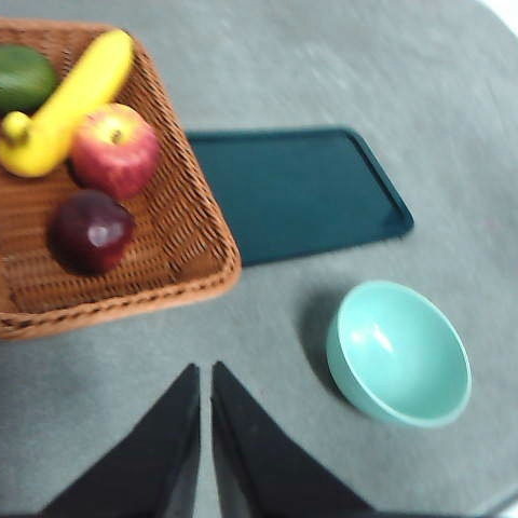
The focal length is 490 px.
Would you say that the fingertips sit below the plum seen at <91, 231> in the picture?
Yes.
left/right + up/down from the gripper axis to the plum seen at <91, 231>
Left: 8.0 cm and down: 2.9 cm.
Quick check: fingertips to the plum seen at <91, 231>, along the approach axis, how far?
21.7 cm.
